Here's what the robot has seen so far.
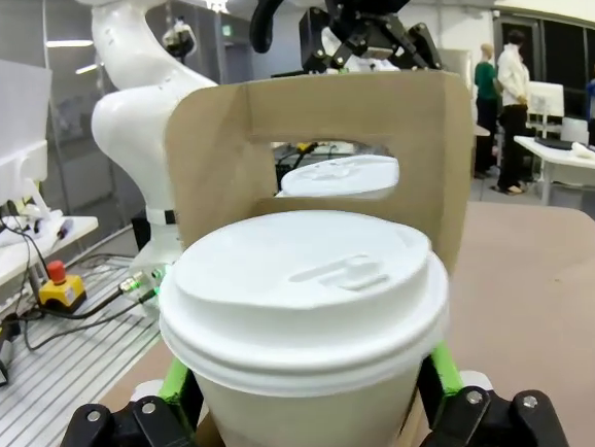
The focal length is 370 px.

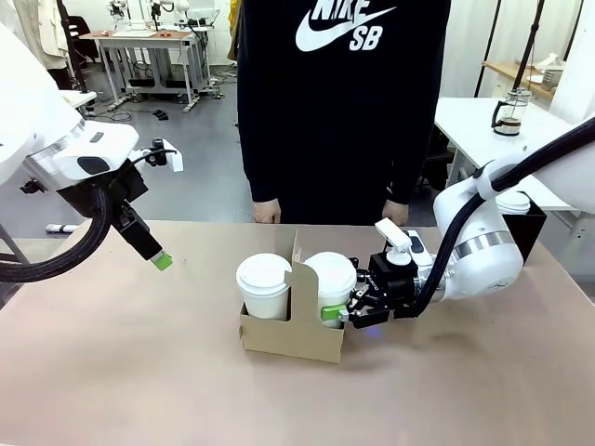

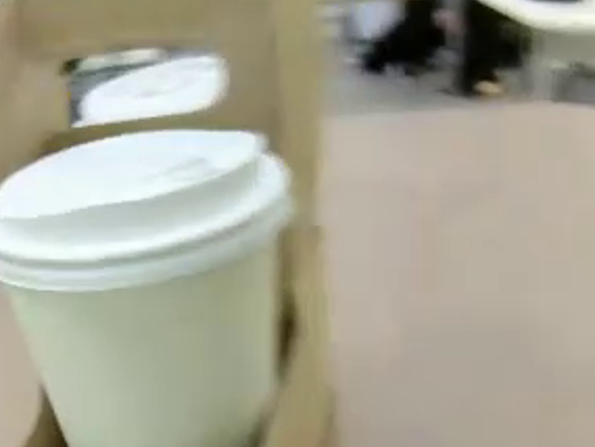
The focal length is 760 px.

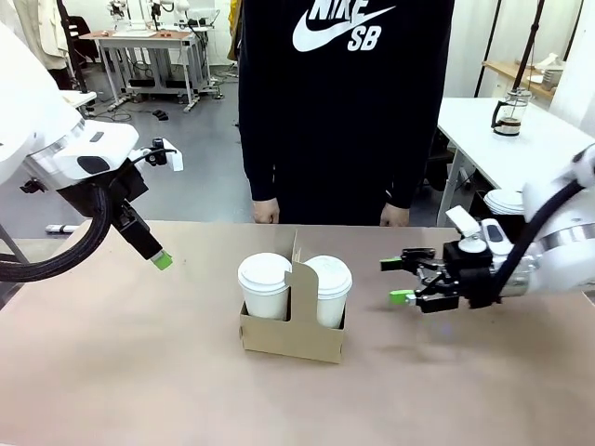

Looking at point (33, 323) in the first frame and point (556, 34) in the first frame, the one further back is point (556, 34) in the first frame.
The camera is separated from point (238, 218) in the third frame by 0.19 m.
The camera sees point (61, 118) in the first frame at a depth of 2.84 m.
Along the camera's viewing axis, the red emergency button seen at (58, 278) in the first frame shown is 0.65 m out.
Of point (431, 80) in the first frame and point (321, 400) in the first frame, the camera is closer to point (321, 400) in the first frame.
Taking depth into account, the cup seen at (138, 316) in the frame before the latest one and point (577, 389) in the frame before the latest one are 0.27 m apart.
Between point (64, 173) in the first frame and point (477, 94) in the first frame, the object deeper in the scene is point (477, 94) in the first frame.
